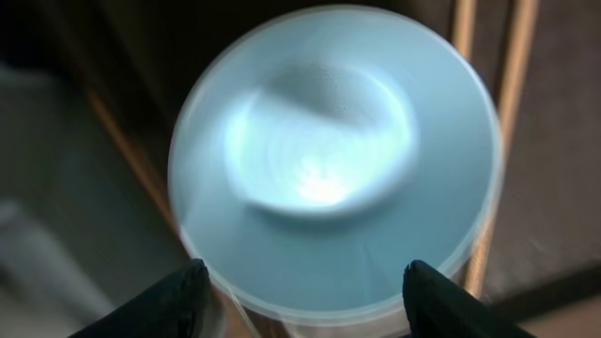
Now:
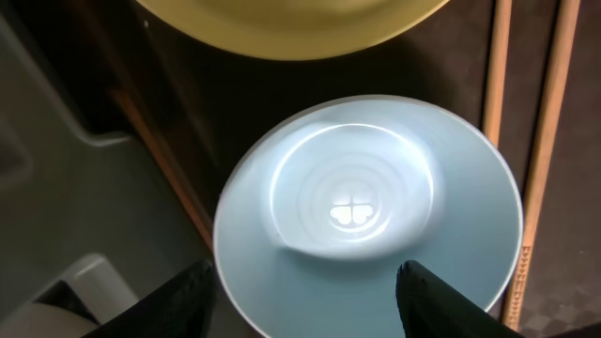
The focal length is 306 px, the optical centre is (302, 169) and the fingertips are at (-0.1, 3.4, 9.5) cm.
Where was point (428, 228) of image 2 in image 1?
[404, 176]
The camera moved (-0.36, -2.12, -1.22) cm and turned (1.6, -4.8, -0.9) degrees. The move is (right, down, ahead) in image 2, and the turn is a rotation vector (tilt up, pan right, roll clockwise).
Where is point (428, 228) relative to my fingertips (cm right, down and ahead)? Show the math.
Same point in image 1: (404, 176)
Lens distortion: small
With the camera's turn undone = (404, 176) rotated by (-1.6, 4.8, 0.9) degrees = (433, 187)
Parallax in y = 187 - 228 = -41 px
Pixels from centre = 187 - 169 = 18 px
Depth = (focal length * move down - pixels from centre * move ahead) / parallax = (306 * (-2.12) - 18 * (-1.22)) / (-41) = (-648.72 - (-21.96)) / (-41) = -626.76 / (-41) = 15.3 cm
Right of the camera = (x - centre x) * depth / focal length = (428 - 302) * 15.3 / 306 = 6.3 cm
Down from the camera = (y - centre y) * depth / focal length = (228 - 169) * 15.3 / 306 = 3.0 cm
Offset = (right, down, depth) - fingertips = (6.3, 3.0, 15.3) - (-0.1, 3.4, 9.5) = (6.4, -0.4, 5.8) cm
Would the fingertips close on that exact spot? no
